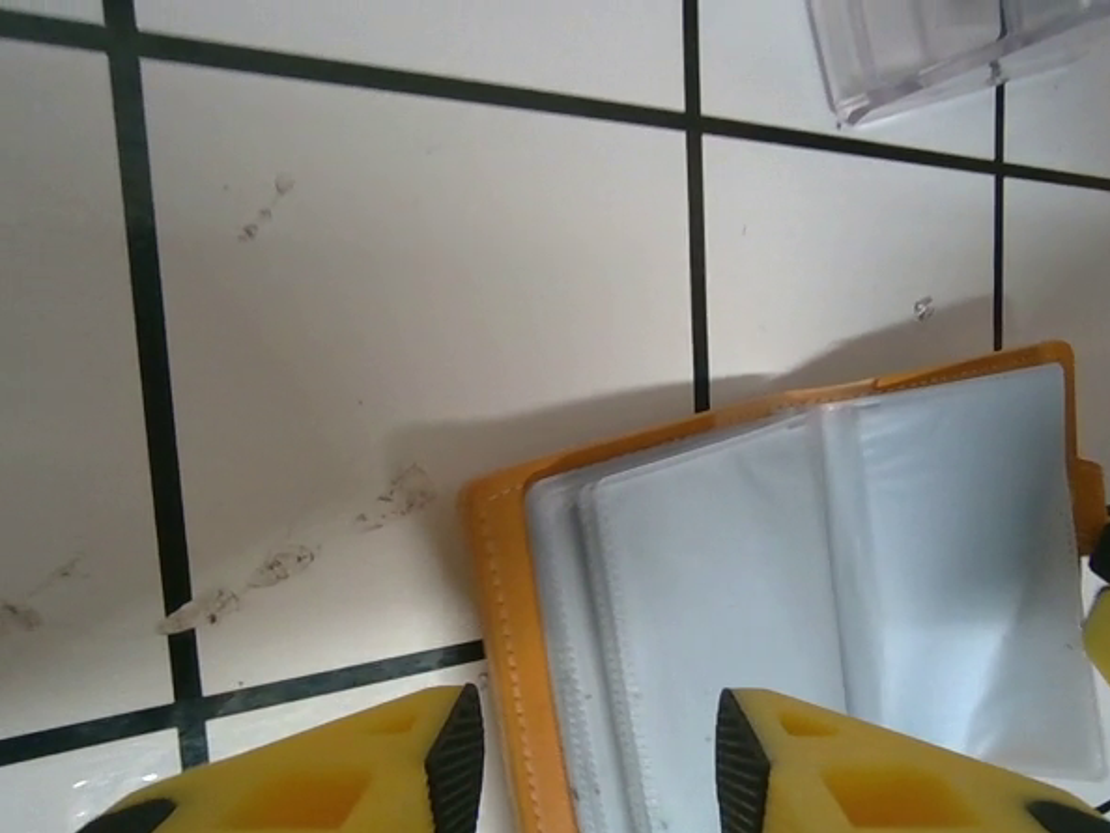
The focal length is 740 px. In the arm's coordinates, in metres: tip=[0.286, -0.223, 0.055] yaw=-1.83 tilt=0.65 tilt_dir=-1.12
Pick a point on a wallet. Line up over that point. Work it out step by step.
Wallet: at (856, 550)
Spot straight below the gripper: (492, 644)
Error right in the picture ≈ 0.080 m
Error up in the picture ≈ 0.010 m
Picture right, in the arm's axes = (cos(yaw), sin(yaw)) = (cos(-1.83), sin(-1.83)) = (-0.256, -0.967)
Picture up, in the arm's axes = (-sin(yaw), cos(yaw)) = (0.967, -0.256)
Move = error right · picture right + error up · picture up = 0.080 · (-0.256, -0.967) + 0.010 · (0.967, -0.256) = (-0.011, -0.080) m
New position = tip + move = (0.286, -0.223) + (-0.011, -0.080) = (0.275, -0.303) m
Length of the move = √((-0.011)² + (-0.080)²) = 0.081 m
Lined up to begin with (within 0.02 m)? 0.081 ≥ 0.02, so no
